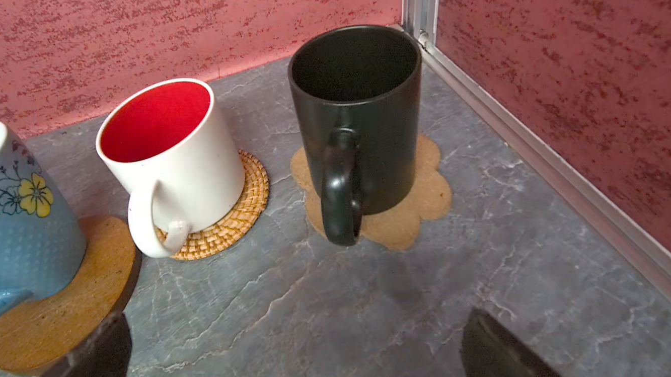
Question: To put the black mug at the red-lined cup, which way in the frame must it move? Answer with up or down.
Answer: Down

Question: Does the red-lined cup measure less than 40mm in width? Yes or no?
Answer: No

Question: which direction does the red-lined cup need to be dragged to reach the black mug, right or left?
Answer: Right

